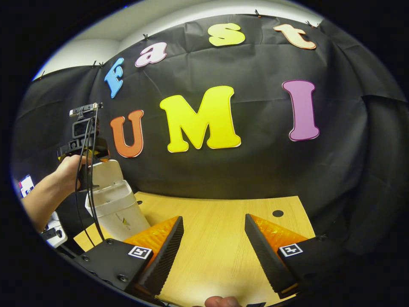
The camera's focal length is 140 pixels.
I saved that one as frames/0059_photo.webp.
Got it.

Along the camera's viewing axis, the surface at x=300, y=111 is 43.8 cm out.
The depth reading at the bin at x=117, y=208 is 36.0 cm.
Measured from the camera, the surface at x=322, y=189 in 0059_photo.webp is 48.7 cm away.
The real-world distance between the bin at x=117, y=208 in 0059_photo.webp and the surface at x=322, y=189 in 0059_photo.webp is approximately 92.7 cm.
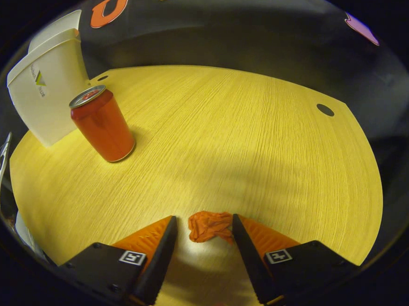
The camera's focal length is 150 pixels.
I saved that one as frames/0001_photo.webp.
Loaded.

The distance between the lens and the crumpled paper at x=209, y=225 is 13.0 cm.
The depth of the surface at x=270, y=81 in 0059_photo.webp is 45.1 cm.
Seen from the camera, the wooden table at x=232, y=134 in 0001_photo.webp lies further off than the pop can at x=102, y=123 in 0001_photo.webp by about 8.2 cm.
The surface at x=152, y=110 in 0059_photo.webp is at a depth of 64.7 cm.
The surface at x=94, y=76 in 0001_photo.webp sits 50.5 cm from the camera.
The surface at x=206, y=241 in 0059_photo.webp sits 44.4 cm from the camera.
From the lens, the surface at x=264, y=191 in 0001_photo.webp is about 15.9 cm away.
